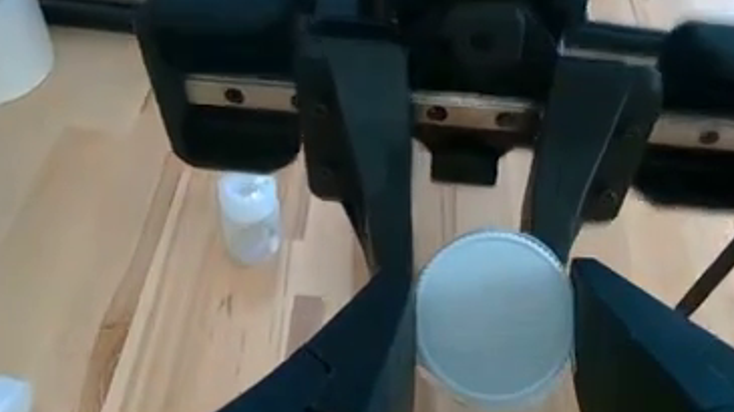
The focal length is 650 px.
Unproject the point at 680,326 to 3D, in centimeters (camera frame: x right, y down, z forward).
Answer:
(3.9, 1.5, 7.8)

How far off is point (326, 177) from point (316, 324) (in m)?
0.20

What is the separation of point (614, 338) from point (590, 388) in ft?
0.04

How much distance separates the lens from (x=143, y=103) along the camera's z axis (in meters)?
0.50

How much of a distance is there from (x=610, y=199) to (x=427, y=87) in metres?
0.06

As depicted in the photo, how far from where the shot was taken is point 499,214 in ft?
1.50

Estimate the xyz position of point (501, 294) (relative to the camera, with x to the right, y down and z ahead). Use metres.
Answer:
(0.021, 0.013, 0.098)

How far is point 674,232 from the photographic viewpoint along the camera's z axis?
45.7 centimetres

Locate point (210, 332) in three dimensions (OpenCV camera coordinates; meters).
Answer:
(-0.088, 0.072, 0.388)

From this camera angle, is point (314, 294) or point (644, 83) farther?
point (314, 294)

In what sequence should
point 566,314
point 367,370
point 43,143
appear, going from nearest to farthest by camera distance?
point 367,370, point 566,314, point 43,143

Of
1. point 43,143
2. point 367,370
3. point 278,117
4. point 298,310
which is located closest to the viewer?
point 367,370

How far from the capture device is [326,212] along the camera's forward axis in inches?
17.58

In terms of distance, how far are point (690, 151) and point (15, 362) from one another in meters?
0.35

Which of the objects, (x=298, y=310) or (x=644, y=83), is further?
(x=298, y=310)

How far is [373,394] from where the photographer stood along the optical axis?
2.63 inches

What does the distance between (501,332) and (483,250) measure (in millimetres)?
13

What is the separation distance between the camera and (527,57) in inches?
6.75

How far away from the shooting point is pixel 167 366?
0.37 meters

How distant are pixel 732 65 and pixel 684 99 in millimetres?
15

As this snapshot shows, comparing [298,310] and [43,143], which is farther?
[43,143]

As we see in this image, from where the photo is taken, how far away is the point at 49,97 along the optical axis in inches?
19.44

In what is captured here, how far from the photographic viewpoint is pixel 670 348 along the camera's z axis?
0.236 feet
